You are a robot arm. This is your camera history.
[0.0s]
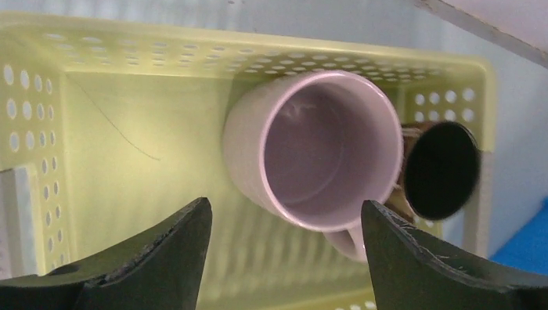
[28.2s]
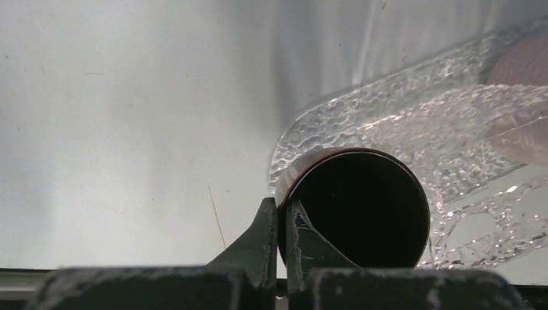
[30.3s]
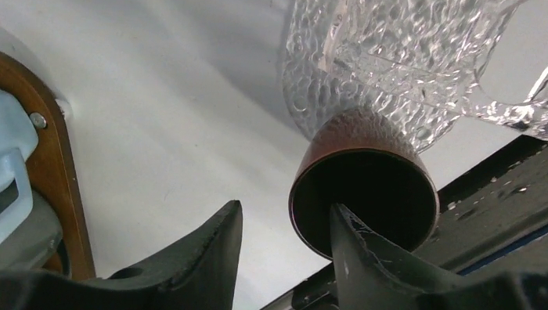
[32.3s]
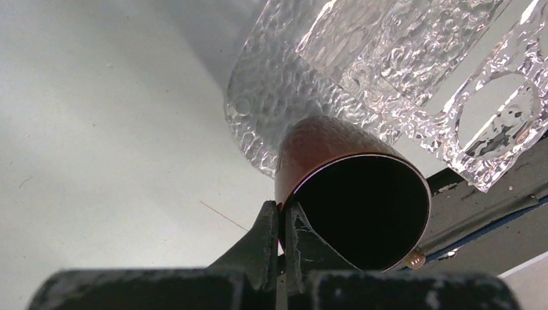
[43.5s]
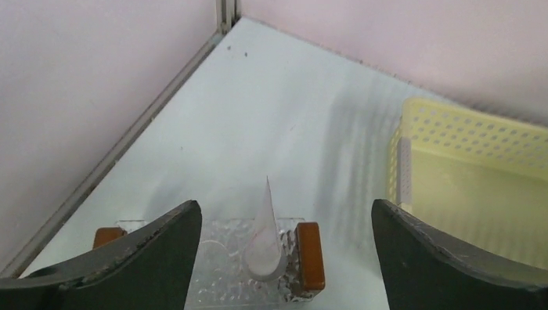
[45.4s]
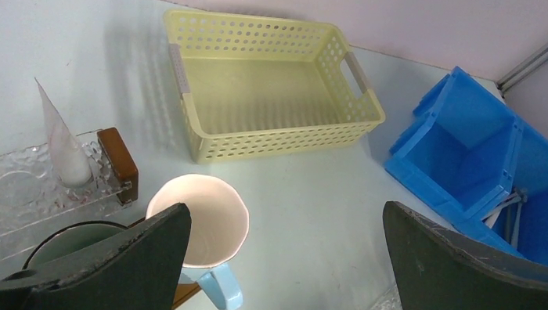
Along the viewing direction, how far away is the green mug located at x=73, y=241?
Looks like 275 millimetres.
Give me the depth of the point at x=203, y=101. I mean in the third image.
Looks like 240 millimetres.
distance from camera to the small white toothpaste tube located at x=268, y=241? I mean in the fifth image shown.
222 millimetres from the camera.
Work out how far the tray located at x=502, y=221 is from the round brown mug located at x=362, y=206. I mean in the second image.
~95 millimetres
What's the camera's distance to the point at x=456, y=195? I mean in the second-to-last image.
Somewhere near 423 millimetres.
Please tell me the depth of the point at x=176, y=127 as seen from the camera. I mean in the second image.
Somewhere near 235 millimetres.
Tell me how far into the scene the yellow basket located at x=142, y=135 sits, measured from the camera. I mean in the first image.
Around 236 millimetres.
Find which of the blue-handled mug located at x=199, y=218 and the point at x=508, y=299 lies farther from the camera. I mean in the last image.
The blue-handled mug located at x=199, y=218 is further away.
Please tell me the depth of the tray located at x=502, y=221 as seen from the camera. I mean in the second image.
I'd estimate 196 millimetres.
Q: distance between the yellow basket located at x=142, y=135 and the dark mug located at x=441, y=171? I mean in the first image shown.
Somewhere around 210 millimetres.
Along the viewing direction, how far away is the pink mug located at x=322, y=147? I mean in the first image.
It's roughly 273 millimetres from the lens.
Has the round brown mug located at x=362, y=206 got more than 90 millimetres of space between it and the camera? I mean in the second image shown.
yes
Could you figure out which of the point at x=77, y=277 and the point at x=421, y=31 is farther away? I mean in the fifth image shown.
I'd go with the point at x=421, y=31.
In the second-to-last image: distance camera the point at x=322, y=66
About 531 millimetres.
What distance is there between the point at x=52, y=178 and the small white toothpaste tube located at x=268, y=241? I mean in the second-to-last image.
I get 298 millimetres.
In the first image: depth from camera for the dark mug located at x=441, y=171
Approximately 231 millimetres.
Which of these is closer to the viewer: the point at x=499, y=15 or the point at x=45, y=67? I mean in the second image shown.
That's the point at x=45, y=67.
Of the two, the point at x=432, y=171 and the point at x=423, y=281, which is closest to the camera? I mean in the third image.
It's the point at x=423, y=281.
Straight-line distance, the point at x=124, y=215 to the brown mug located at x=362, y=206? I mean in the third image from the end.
roughly 157 millimetres
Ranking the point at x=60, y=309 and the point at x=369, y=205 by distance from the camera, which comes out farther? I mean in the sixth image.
The point at x=369, y=205 sits farther back.
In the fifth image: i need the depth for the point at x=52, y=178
Estimated at 388 millimetres.
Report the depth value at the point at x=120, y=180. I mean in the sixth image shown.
342 millimetres.
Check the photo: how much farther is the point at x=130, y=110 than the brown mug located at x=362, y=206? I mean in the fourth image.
The point at x=130, y=110 sits 28 millimetres further back.
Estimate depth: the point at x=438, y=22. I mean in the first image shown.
It's 316 millimetres away.
